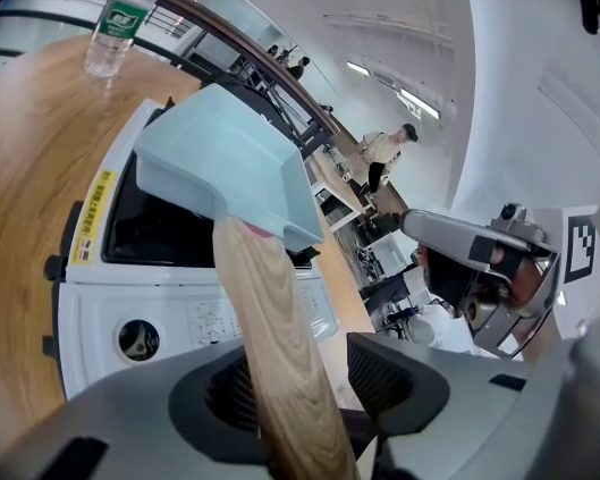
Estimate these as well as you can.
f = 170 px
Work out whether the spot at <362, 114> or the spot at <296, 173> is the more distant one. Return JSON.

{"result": "spot at <362, 114>"}

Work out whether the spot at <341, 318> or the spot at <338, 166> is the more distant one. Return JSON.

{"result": "spot at <338, 166>"}

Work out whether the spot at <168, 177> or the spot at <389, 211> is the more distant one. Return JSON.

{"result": "spot at <389, 211>"}

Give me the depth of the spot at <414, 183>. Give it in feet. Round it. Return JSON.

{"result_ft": 12}

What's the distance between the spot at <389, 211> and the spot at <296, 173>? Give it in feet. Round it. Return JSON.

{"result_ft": 14}

